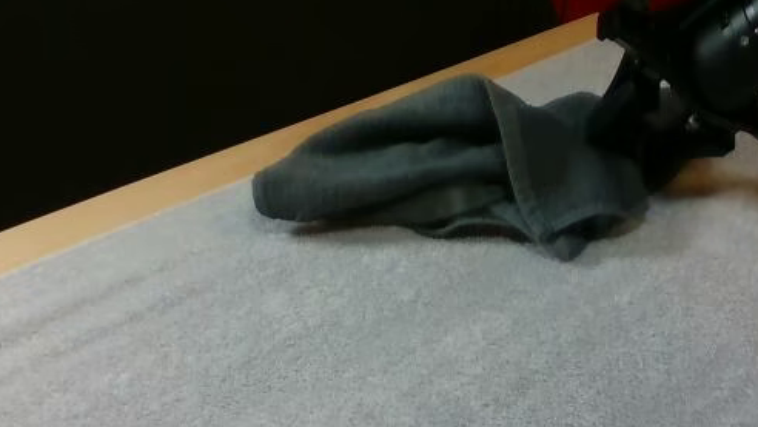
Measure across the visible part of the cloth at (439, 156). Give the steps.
Actual span ≈ 23.3 cm
Edge pixels: (312, 138), (643, 185)
Apparent span = √((643 - 312)² + (185 - 138)²) = 334 px
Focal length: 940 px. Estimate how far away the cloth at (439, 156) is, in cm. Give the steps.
Depth = focal length × actual span / apparent span = 940 × 23.3 / 334 = 65.6 cm
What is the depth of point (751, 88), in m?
0.564
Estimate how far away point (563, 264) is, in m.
0.616
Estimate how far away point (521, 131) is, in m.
0.626
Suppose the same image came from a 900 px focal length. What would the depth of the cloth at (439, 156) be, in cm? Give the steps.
Depth = focal length × actual span / apparent span = 900 × 23.3 / 334 = 62.8 cm
